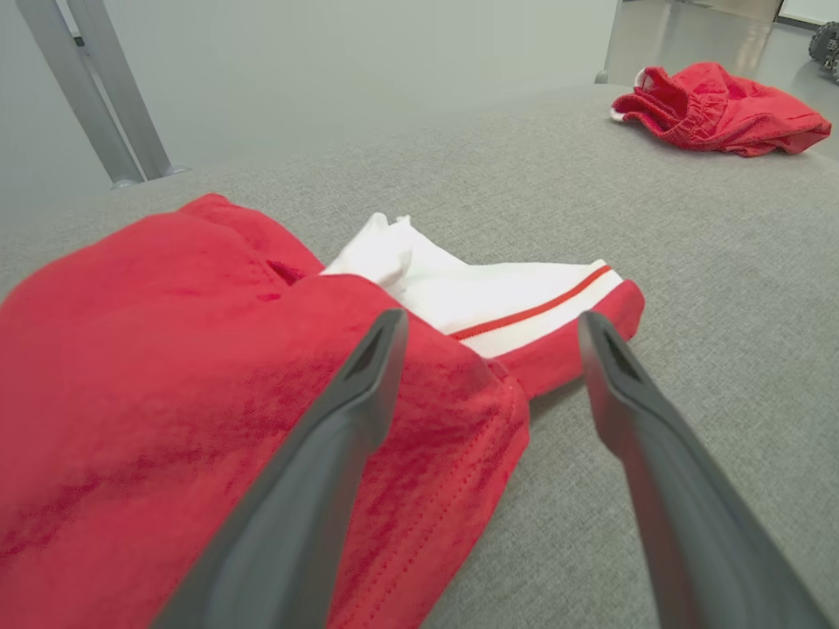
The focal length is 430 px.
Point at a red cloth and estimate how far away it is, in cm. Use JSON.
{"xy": [703, 107], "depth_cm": 37.0}
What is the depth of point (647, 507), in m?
0.07
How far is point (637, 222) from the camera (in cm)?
29.3
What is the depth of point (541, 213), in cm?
28.8
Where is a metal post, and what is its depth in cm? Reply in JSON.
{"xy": [66, 77], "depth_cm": 47.3}
